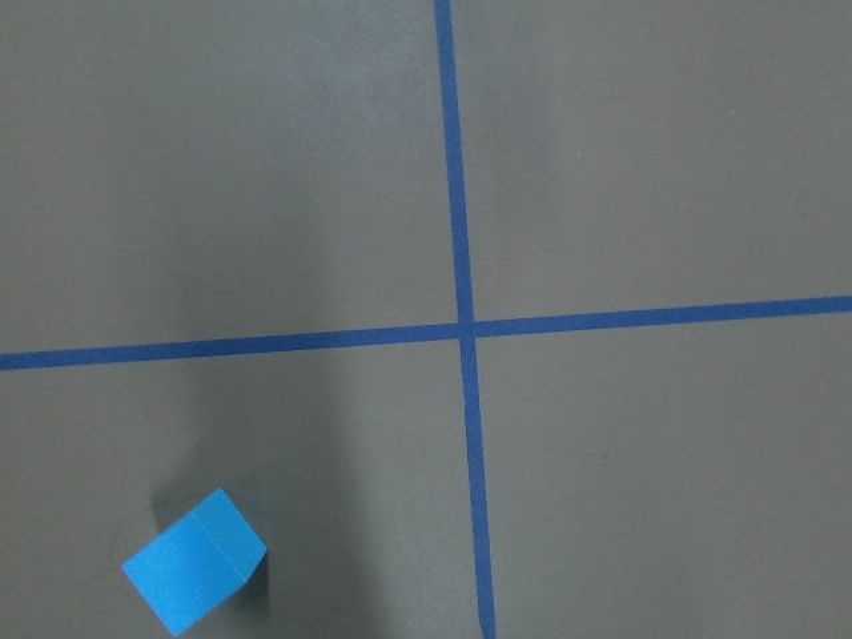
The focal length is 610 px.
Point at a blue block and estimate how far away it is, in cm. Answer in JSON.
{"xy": [205, 558], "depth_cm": 32.1}
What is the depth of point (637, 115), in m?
0.373
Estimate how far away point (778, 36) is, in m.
0.372
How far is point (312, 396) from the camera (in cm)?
37.3
